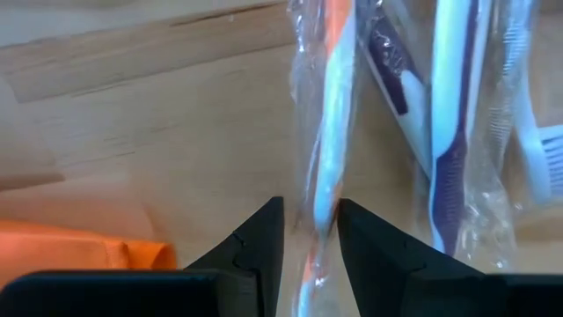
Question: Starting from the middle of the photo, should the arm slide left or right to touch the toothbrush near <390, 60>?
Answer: right

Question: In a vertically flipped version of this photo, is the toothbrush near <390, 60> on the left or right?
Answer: right

